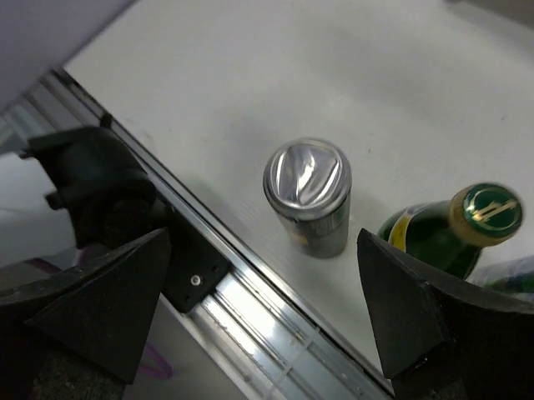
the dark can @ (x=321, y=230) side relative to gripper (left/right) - Right
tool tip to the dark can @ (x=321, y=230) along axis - 4.6 cm
